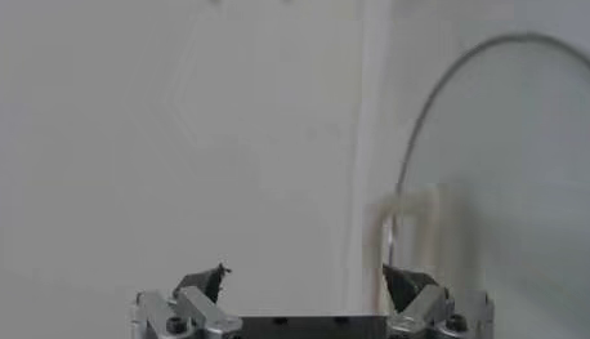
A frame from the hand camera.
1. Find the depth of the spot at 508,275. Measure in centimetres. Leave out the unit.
24.6
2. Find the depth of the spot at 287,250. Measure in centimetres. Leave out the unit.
60.6
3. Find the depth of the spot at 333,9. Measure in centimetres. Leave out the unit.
61.4
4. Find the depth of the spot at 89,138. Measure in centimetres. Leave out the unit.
57.7
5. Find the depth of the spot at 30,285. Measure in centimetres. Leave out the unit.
57.0
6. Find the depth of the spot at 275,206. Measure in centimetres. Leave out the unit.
60.4
